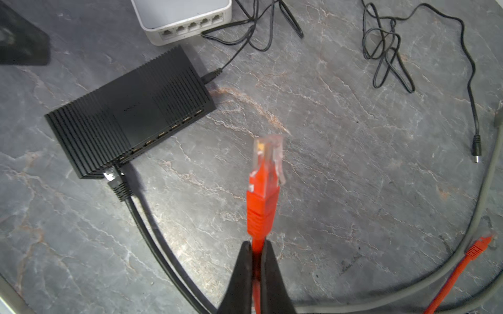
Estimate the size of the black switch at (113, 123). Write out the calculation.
Physical span ≈ 14.1 cm
Edges: (64, 151), (198, 76)
Span in the image = sqrt((198 - 64)^2 + (151 - 76)^2) = 154 px
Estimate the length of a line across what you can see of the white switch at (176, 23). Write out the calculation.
Physical span ≈ 9.7 cm
Edges: (139, 23), (227, 23)
Span in the image = 227 - 139 = 88 px
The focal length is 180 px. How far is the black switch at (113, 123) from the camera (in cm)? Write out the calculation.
Distance = focal length * physical span / span in the image = 180 * 14.1 / 154 = 16.5 cm
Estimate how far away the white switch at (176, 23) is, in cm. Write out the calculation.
Distance = focal length * physical span / span in the image = 180 * 9.7 / 88 = 19.8 cm
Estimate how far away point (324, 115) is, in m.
0.225
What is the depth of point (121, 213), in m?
0.185
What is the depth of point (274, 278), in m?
0.065
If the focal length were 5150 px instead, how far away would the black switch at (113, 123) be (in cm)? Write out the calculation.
Distance = focal length * physical span / span in the image = 5150 * 14.1 / 154 = 471.5 cm
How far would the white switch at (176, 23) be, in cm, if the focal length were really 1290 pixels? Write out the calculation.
Distance = focal length * physical span / span in the image = 1290 * 9.7 / 88 = 142.2 cm
